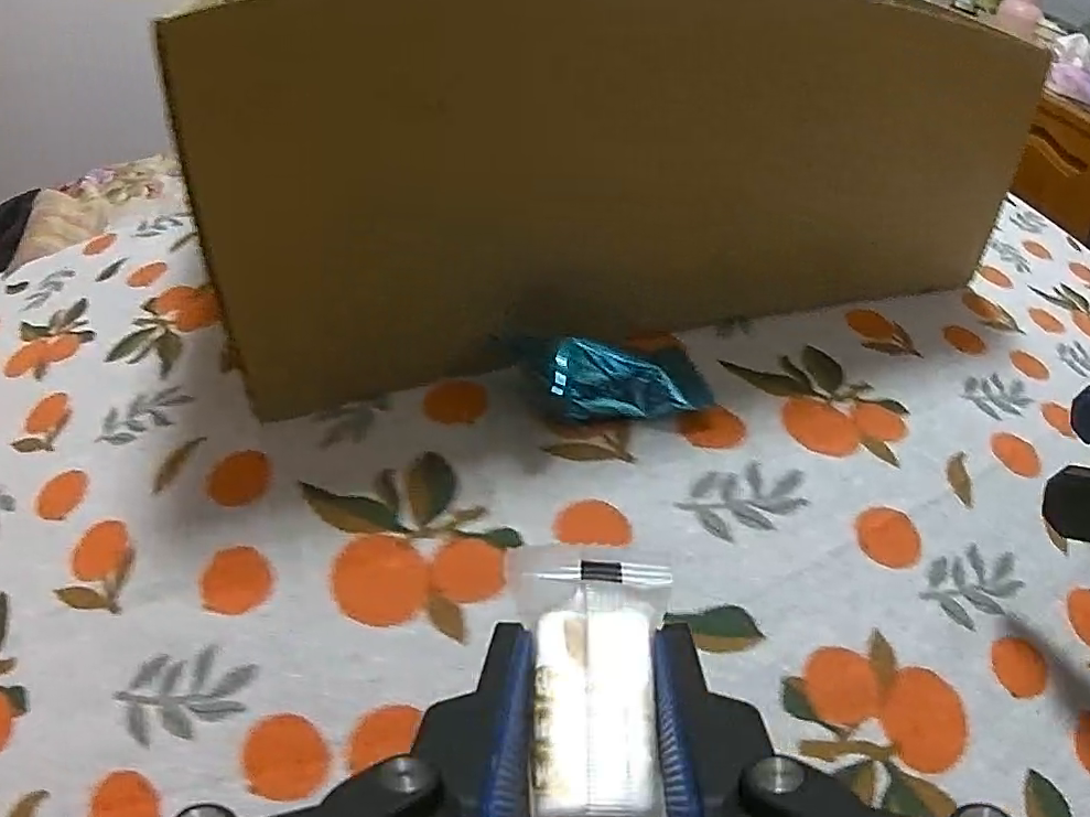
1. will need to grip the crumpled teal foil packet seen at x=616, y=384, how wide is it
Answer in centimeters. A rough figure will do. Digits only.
2
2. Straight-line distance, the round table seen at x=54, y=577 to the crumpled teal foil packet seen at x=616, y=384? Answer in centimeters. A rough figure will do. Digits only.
17
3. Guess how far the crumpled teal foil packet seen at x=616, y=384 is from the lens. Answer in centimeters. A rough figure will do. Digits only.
19
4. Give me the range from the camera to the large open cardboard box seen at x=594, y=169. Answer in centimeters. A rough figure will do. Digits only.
17
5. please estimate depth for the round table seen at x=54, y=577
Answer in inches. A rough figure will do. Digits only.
6
